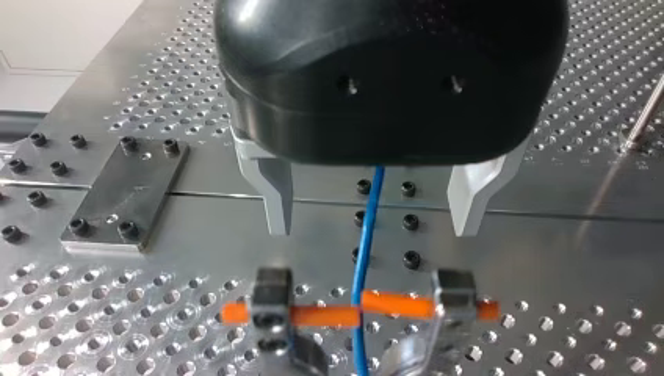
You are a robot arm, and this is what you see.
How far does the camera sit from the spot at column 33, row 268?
Somewhere near 27.6cm.
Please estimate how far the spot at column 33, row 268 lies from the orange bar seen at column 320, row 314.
Best guess: 26.9cm.
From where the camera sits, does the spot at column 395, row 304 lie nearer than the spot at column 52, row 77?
Yes
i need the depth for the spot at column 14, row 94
That's 160.5cm.
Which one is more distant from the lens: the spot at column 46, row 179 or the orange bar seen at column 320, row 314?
The spot at column 46, row 179 sits farther back.
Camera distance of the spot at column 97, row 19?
Roughly 151.5cm.
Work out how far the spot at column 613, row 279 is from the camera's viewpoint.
Looks like 27.2cm.
